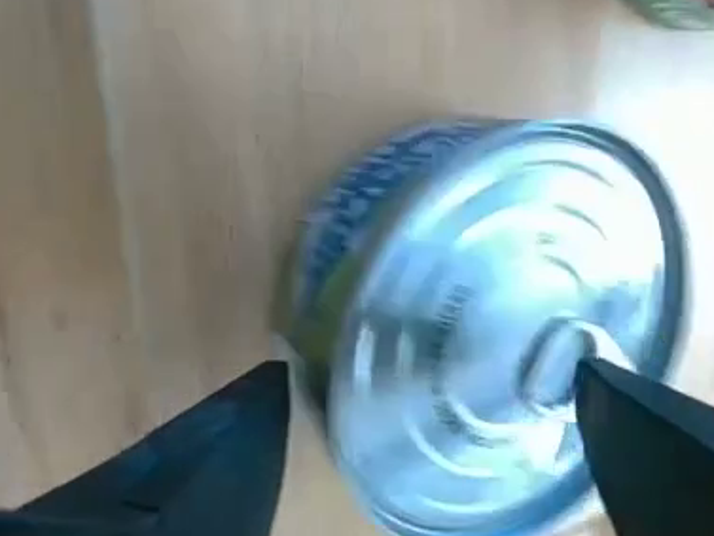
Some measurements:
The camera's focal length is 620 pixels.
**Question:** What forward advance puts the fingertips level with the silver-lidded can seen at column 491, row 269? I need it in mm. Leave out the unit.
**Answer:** 13

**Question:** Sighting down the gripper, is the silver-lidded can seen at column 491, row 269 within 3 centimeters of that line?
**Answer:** Yes.

